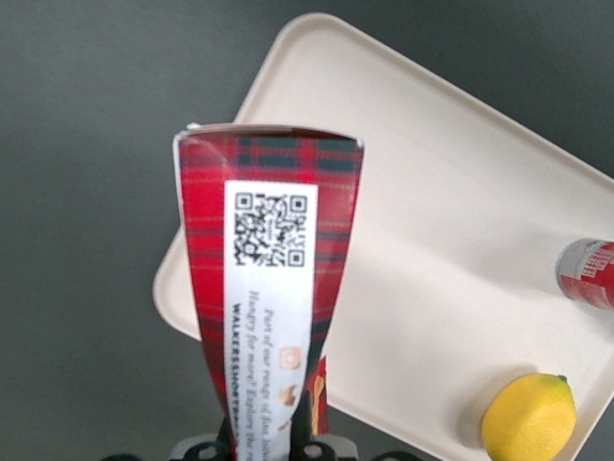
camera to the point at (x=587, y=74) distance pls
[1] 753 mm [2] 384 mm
2
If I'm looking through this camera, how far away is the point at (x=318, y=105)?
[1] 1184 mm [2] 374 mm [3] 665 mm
2
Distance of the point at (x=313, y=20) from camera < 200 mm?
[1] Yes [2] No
2
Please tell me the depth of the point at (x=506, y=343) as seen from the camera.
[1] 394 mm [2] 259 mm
1
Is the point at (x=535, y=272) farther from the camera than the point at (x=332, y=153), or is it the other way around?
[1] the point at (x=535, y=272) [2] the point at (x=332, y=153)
1
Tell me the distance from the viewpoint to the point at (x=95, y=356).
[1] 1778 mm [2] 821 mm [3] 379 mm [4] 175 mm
3
